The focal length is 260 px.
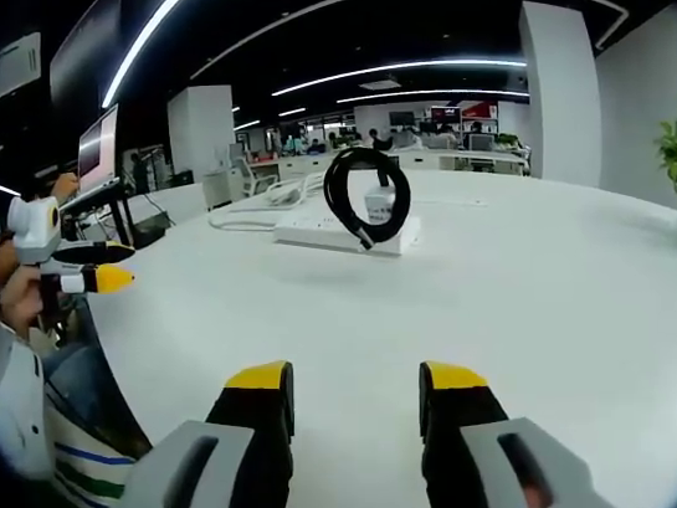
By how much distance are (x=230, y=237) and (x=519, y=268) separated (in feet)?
1.47

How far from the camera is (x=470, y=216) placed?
0.41 meters

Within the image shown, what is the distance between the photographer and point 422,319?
0.19 m

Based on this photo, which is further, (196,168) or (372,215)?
(196,168)

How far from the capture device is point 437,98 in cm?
443.3

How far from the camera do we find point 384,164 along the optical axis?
0.26 metres

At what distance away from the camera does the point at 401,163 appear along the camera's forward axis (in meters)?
2.35

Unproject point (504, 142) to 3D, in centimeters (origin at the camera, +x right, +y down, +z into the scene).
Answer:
(307.4, -210.8, 385.5)

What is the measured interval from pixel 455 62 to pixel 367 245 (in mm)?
4829

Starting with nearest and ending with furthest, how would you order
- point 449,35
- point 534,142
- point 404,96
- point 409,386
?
point 409,386
point 534,142
point 449,35
point 404,96

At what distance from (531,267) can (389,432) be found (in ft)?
0.76

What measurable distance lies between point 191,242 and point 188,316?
278 mm

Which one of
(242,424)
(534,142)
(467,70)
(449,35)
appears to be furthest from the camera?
(467,70)

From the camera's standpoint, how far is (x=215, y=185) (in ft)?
13.33

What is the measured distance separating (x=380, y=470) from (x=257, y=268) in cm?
26.5

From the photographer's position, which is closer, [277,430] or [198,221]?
[277,430]

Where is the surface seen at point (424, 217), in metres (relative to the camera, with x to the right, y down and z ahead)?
(0.143, -0.061, 0.420)

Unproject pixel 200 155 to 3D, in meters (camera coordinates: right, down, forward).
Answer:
(-2.454, -1.709, 3.937)

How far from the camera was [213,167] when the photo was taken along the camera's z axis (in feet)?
13.52

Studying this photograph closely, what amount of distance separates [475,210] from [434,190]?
208 mm

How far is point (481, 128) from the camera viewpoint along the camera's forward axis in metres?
4.33

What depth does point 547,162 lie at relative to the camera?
179.4 centimetres

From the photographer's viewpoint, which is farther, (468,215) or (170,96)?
(170,96)
